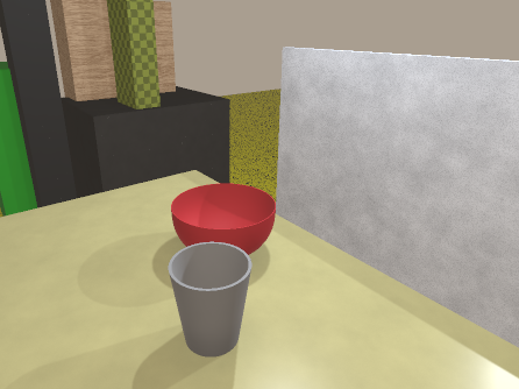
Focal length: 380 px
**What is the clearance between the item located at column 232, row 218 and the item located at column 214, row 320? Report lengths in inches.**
2.2

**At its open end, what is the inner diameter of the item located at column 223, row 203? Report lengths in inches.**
5.7

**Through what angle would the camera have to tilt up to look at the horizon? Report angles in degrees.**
24

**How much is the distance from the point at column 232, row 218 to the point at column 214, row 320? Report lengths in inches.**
10.3

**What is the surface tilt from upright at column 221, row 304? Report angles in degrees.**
8

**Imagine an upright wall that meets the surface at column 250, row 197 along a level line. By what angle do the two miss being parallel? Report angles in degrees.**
6

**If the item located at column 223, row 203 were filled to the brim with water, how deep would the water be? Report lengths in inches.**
2.8

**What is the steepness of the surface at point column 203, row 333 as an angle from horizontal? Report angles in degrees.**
82

